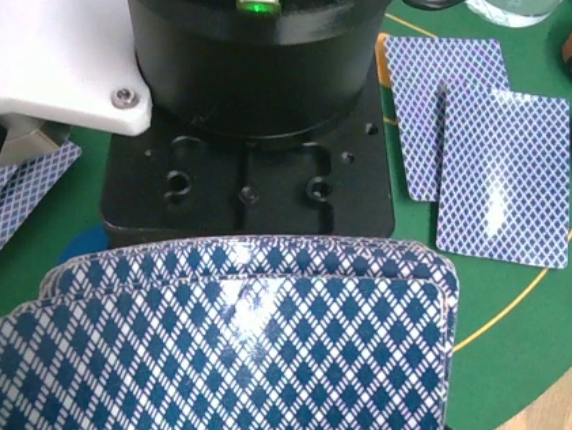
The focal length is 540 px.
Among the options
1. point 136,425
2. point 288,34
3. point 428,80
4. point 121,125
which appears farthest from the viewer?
point 428,80

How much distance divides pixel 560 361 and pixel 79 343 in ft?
0.755

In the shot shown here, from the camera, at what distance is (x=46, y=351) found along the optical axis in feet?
0.191

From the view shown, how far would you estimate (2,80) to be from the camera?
119 mm

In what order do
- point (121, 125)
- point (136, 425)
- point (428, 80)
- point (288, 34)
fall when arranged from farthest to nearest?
point (428, 80), point (121, 125), point (288, 34), point (136, 425)

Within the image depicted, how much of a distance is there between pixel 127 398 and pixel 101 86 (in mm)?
81

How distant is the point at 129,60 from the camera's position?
125 mm

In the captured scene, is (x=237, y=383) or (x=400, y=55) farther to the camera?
(x=400, y=55)

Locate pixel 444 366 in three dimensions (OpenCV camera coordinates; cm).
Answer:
(2.1, 2.0, 7.0)

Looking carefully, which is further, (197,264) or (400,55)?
(400,55)

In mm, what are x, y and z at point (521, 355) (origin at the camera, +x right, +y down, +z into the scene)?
(102, 61, 231)

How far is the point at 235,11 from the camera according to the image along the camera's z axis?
91 mm

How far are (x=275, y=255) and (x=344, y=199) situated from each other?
2.20 inches

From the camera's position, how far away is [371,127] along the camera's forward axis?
0.134m

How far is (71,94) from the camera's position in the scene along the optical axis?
4.60 inches

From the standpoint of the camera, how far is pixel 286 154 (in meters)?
0.127

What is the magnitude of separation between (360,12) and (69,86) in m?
0.064

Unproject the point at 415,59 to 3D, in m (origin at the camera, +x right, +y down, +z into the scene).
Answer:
(0.062, -0.075, 0.267)

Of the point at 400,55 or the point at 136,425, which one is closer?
the point at 136,425

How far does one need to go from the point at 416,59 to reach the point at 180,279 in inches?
9.17

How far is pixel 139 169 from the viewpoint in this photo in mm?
119

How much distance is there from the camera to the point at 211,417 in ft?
0.209

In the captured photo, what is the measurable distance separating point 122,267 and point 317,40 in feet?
0.186
